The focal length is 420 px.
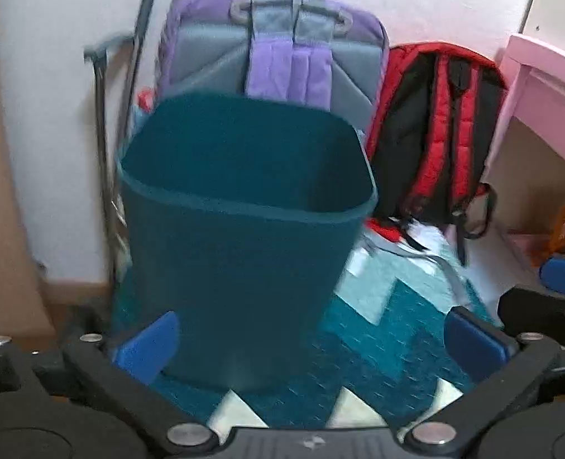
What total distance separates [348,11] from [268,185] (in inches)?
9.67

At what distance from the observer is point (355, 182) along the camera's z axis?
417 millimetres

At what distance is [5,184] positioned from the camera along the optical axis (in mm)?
645

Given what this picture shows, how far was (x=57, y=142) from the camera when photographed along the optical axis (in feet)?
2.355

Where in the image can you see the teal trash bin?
(244, 230)

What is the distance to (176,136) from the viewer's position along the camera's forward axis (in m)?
0.475

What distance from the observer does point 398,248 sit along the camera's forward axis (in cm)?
75.3

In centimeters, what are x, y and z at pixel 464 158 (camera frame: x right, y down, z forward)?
(34.0, -13.1, 72.8)

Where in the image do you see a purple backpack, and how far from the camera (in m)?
[272, 45], 0.465 m

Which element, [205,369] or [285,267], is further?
[205,369]

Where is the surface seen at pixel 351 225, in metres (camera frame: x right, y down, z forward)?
(0.054, -0.003, 0.327)

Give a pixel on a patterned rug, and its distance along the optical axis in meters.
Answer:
(388, 325), 0.616 meters

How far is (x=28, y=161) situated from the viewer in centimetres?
72.8

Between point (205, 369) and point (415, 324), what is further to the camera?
point (415, 324)

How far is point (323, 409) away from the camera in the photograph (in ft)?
1.615

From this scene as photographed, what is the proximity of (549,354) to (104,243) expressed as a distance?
92.8 cm

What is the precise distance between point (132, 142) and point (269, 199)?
227mm

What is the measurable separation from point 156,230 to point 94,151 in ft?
1.709

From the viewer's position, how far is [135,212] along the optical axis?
1.050ft
